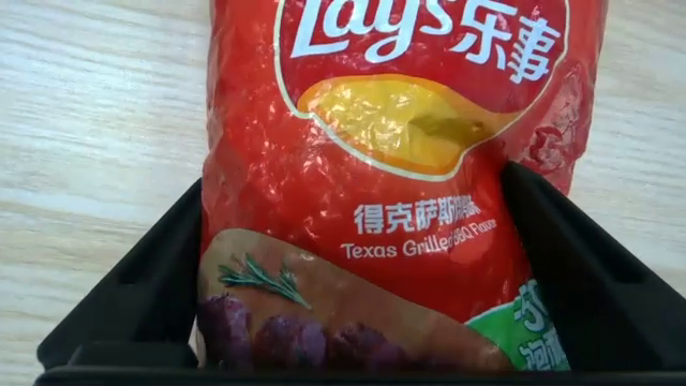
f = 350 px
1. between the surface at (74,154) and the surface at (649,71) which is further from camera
surface at (649,71)
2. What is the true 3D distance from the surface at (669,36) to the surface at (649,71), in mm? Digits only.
24
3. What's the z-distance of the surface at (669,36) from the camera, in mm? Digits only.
196
